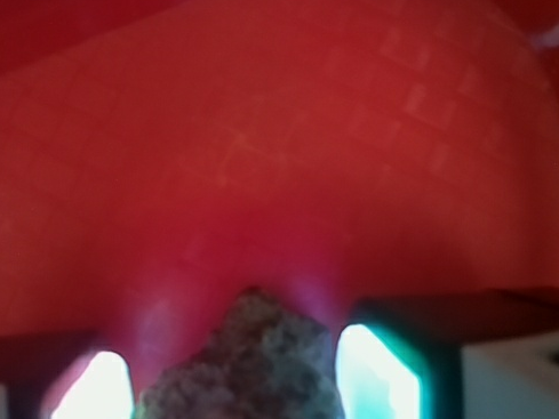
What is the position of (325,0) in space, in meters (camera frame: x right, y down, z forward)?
(0.010, -0.044, 0.078)

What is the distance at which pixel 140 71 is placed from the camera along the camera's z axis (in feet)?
0.246

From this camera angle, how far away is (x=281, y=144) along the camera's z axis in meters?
0.078

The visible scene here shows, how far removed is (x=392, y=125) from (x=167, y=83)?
4.7 cm

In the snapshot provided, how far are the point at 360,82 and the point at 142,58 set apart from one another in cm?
4.6

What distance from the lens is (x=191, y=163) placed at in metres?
0.076

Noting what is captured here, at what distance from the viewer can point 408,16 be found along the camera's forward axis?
80 mm

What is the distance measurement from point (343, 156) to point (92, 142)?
0.172ft

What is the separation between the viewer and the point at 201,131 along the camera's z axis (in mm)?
76

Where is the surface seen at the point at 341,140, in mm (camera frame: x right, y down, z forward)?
(13, -14, 79)

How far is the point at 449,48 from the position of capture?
0.081m

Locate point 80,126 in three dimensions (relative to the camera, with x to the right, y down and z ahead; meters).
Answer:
(-0.041, -0.018, 0.074)

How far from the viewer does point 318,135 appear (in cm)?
7.9

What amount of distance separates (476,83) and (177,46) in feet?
0.207

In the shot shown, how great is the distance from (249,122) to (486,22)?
0.055 m

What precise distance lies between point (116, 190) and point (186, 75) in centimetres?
2.8

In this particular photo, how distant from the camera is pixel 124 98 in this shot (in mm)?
75

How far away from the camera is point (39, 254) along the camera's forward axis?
0.073m
